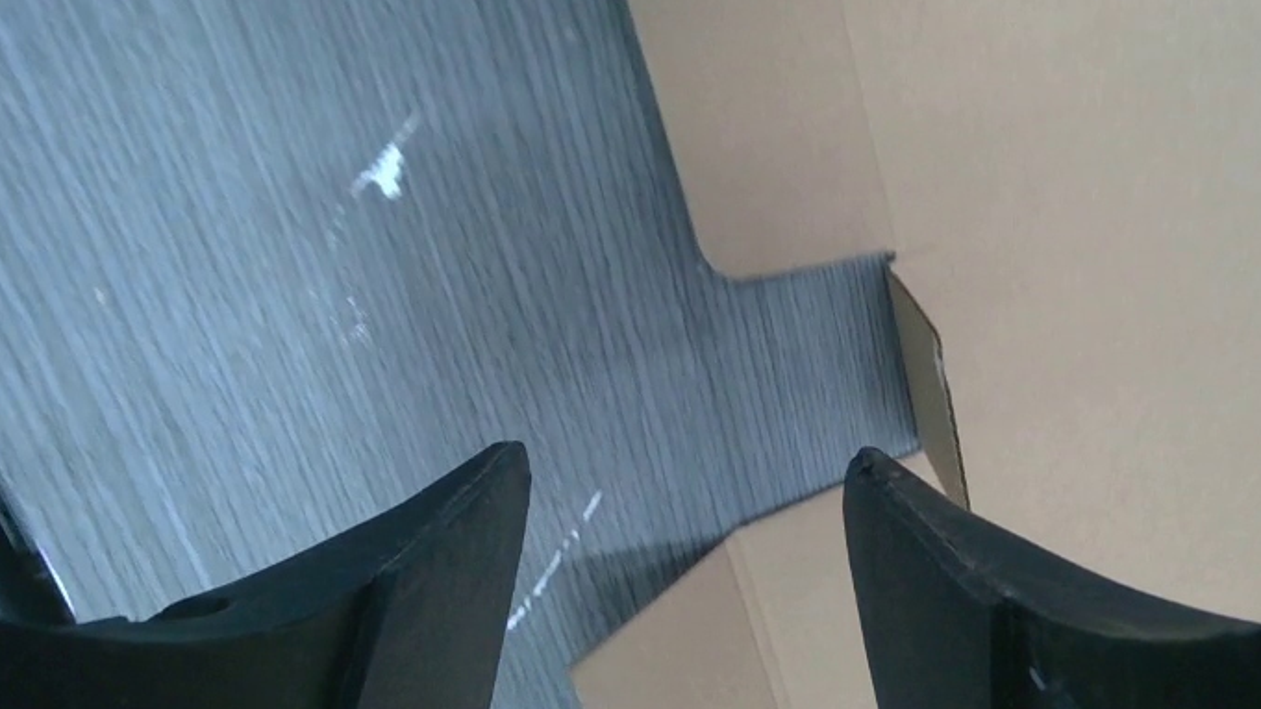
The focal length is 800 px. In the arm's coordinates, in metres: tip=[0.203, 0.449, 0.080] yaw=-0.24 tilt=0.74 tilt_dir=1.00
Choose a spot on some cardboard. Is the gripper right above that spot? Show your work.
Cardboard: at (1128, 110)
Going straight down, the gripper lands at: (613, 392)
Gap right in the picture ≈ 0.151 m
Gap up in the picture ≈ 0.076 m
Picture right, in the arm's axes = (cos(yaw), sin(yaw)) = (cos(-0.24), sin(-0.24)) = (0.971, -0.238)
Picture up, in the arm's axes = (-sin(yaw), cos(yaw)) = (0.238, 0.971)
Move = gap right × picture right + gap up × picture up = 0.151 × (0.971, -0.238) + 0.076 × (0.238, 0.971) = (0.165, 0.038) m
New position = tip + move = (0.203, 0.449) + (0.165, 0.038) = (0.368, 0.487) m
Length of the move = √(0.165² + 0.038²) = 0.169 m
Lined up (within 0.02 m)? 0.169 ≥ 0.02, so no
